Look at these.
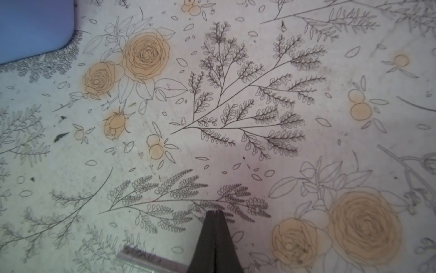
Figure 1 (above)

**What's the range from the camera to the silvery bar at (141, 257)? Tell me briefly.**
It's roughly 10.0 cm from the lens.

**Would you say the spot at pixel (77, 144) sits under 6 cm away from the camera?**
no

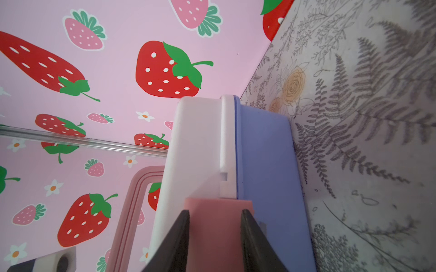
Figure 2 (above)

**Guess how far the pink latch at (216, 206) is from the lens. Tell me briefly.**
Maybe 9.9 cm.

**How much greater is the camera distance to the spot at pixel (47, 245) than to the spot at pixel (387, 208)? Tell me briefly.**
48.5 cm more distance.

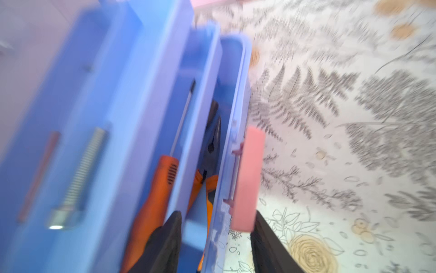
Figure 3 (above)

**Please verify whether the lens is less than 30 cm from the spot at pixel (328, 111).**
yes

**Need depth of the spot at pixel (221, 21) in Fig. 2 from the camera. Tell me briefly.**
Around 27.7 cm.

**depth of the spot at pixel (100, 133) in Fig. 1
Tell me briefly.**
11.6 cm or so.

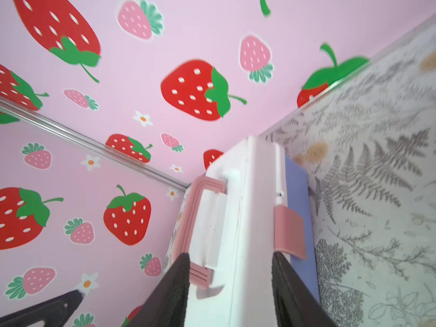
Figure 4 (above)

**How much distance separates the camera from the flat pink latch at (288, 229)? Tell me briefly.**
Close to 20.7 cm.

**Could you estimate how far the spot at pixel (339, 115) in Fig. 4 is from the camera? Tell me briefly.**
Roughly 30.0 cm from the viewpoint.

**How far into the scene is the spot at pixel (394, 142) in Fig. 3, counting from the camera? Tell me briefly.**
Looks like 14.7 cm.

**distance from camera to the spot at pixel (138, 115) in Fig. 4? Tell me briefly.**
About 59.5 cm.

